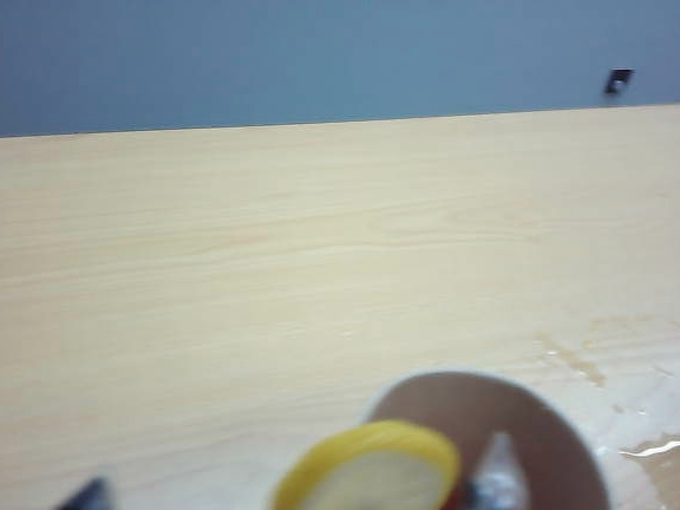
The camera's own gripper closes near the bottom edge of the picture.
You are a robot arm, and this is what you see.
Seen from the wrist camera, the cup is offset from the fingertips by 5 centimetres to the right.
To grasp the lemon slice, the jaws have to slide right.
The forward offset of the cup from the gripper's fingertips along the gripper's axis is 7 centimetres.
